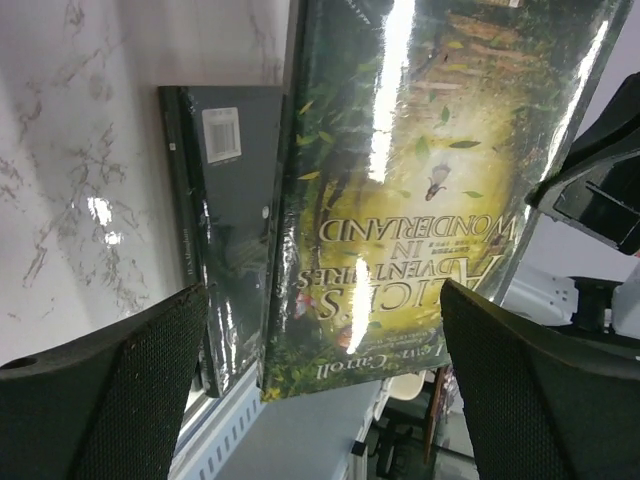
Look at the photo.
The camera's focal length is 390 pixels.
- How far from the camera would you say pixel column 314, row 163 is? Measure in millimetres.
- 148 millimetres
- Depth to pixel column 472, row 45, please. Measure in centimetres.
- 15.0 centimetres
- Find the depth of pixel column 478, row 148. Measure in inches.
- 6.9 inches
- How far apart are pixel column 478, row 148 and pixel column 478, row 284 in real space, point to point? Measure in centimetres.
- 8.2 centimetres
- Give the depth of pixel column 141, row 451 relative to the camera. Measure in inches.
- 3.8 inches
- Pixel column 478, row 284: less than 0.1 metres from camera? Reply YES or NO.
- NO
